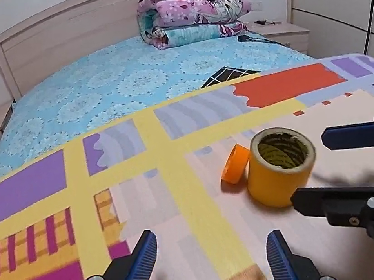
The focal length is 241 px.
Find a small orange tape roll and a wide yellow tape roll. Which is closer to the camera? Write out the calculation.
Small orange tape roll: at (234, 168), depth ≈ 17.7 cm
Wide yellow tape roll: at (279, 169), depth ≈ 15.0 cm
Compare the depths: 15.0 < 17.7
Closer to the camera: wide yellow tape roll
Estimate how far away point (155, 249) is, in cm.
11.7
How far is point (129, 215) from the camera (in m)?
0.180
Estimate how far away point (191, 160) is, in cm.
21.4
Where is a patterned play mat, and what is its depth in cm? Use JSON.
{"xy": [206, 242], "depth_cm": 16.4}
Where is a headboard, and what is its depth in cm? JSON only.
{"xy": [69, 27], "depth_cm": 115.7}
